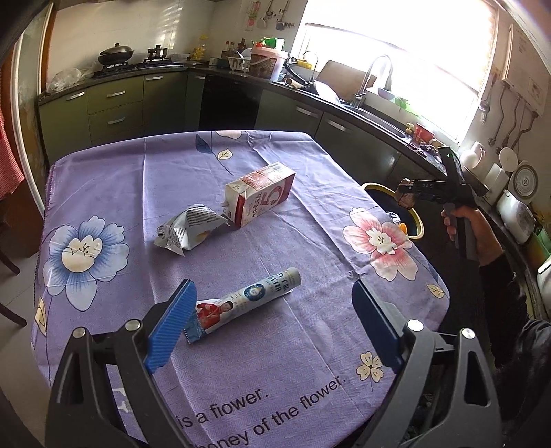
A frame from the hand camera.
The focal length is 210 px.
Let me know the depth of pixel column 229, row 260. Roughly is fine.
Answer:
241 millimetres
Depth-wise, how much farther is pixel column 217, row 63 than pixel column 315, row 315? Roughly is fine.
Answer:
1289 millimetres
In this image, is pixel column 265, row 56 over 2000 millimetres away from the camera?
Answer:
no
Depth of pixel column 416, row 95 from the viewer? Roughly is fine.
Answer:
965 millimetres
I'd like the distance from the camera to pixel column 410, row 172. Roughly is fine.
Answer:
732 millimetres
